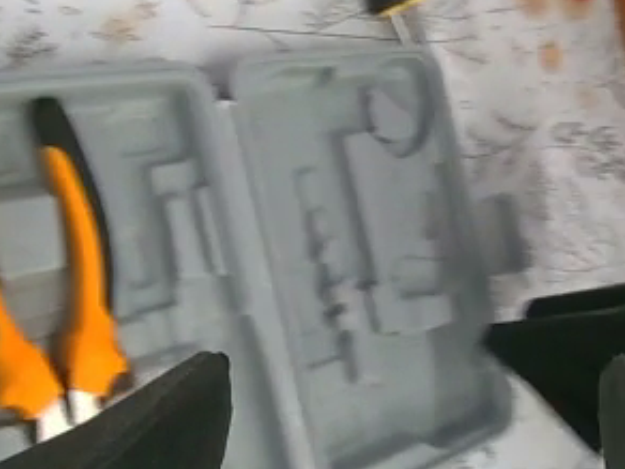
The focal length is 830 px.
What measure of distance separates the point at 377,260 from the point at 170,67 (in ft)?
0.42

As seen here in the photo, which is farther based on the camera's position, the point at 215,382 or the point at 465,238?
the point at 465,238

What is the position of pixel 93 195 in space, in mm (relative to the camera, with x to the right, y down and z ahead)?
(-80, -14, 322)

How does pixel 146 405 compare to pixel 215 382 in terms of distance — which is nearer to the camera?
pixel 146 405

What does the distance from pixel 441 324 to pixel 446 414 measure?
0.05 metres

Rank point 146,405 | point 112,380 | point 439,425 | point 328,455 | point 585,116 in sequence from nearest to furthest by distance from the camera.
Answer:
point 146,405 → point 112,380 → point 328,455 → point 439,425 → point 585,116

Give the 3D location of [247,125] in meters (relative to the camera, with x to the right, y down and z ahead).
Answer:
(-0.028, -0.048, 0.379)

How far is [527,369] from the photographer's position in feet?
1.22

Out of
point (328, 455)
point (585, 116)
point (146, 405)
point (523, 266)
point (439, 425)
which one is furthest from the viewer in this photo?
point (585, 116)

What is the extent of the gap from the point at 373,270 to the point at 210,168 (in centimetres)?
9.1

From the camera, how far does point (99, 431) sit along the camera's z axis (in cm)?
10.9

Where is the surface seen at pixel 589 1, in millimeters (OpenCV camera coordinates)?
(180, -152, 527)

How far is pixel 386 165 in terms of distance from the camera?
16.50 inches

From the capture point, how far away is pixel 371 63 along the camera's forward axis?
419mm

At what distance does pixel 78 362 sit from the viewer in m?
0.31

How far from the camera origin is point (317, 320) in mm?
376

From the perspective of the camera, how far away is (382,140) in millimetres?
420

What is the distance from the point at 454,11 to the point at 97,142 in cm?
21.8

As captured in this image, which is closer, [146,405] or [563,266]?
[146,405]

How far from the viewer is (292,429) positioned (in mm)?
364

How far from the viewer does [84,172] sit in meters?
0.32

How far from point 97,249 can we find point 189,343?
0.175 ft

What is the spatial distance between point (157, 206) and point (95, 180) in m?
0.03
